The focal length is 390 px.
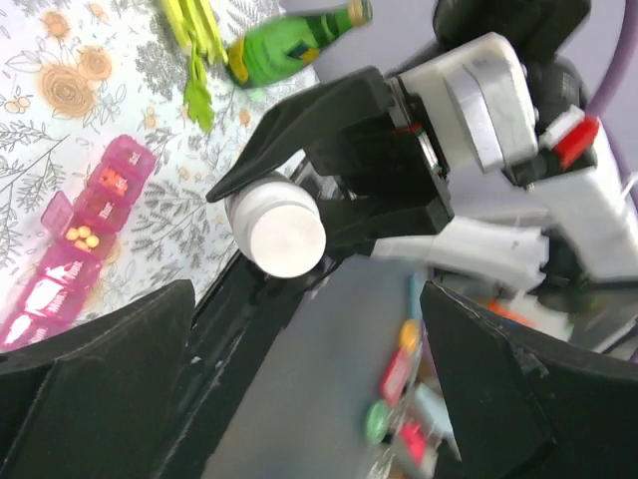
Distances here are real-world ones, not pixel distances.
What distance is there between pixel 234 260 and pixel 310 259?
29.9 cm

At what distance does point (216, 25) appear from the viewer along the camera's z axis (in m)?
0.450

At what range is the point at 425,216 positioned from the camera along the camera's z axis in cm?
21.8

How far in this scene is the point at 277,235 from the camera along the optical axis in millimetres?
195

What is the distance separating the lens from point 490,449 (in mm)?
93

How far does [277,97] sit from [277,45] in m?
0.129

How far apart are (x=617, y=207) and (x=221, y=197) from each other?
0.318 m

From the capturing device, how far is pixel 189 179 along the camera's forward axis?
436 mm

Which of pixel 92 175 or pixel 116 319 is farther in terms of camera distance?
pixel 92 175

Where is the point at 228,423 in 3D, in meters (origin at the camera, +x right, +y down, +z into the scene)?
(-0.097, 0.213, 0.460)

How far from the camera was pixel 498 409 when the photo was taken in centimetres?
8.9

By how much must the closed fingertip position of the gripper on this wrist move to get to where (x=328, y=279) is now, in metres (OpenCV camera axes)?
(0.030, 0.043, 0.500)

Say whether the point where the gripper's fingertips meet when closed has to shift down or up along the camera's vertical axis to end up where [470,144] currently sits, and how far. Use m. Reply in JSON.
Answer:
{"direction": "up", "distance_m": 0.060}

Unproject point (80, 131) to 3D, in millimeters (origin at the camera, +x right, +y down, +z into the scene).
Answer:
(-205, -99, 344)

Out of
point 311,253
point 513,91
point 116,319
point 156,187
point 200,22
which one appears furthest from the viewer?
point 200,22

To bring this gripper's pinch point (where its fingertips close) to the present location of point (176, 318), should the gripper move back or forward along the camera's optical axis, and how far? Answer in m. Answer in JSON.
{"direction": "back", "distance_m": 0.019}

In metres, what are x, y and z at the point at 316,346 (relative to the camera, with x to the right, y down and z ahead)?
(0.008, 0.162, 0.611)

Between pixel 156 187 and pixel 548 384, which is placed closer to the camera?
pixel 548 384

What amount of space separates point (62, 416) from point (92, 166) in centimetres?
33.4

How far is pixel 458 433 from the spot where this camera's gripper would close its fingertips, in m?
0.068

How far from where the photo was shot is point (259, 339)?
508mm

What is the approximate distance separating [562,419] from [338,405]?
2.078 ft

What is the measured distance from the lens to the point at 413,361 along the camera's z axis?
876 millimetres

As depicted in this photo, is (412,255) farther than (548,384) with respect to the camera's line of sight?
Yes

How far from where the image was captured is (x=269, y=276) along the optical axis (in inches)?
20.68

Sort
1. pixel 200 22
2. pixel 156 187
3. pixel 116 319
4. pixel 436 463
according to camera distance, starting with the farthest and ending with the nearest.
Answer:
pixel 436 463
pixel 200 22
pixel 156 187
pixel 116 319

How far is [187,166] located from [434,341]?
36.9 cm
